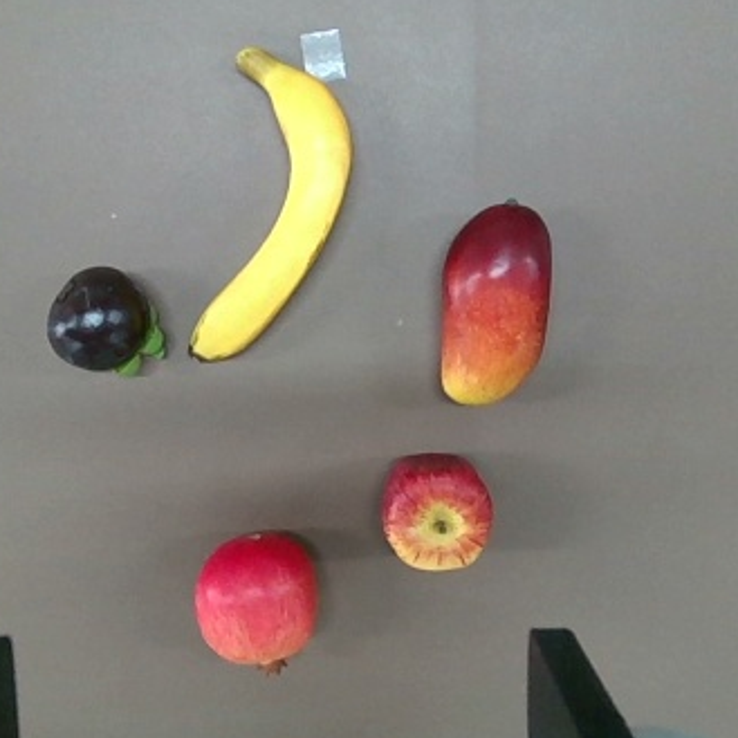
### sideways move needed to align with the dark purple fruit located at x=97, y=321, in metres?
The arm's lateral step to align the jaws with the dark purple fruit located at x=97, y=321 is 0.126 m to the left.

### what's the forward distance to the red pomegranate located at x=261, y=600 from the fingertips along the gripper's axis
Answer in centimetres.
The red pomegranate located at x=261, y=600 lies ahead of the gripper tips, along the gripper axis, by 34.0 cm.

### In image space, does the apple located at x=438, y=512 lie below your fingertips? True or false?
False.

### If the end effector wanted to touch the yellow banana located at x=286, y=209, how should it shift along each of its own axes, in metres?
Measured from the fingertips in the gripper's own frame, the yellow banana located at x=286, y=209 lies 0.018 m to the left, 0.098 m up and 0.360 m forward.

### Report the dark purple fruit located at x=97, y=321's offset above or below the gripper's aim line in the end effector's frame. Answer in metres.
The up/down offset of the dark purple fruit located at x=97, y=321 from the tool axis, in the end effector's frame, is 0.033 m up.

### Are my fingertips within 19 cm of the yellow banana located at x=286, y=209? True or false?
false

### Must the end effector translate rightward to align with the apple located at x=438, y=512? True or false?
true

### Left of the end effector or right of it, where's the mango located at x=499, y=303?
The lateral correction needed for the mango located at x=499, y=303 is to the right.

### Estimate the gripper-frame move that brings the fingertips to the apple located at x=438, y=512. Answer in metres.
In the gripper's own frame, the offset from the fingertips to the apple located at x=438, y=512 is 0.072 m to the right, 0.079 m down and 0.341 m forward.

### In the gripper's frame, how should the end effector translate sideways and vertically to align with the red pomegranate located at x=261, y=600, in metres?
The in-plane displacement from the gripper axis to the red pomegranate located at x=261, y=600 amounts to 0.032 m to the left and 0.132 m down.

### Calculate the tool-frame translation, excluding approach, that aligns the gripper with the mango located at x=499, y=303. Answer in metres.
The sideways and vertical offset from the gripper's axis to the mango located at x=499, y=303 is 0.104 m to the right and 0.044 m up.

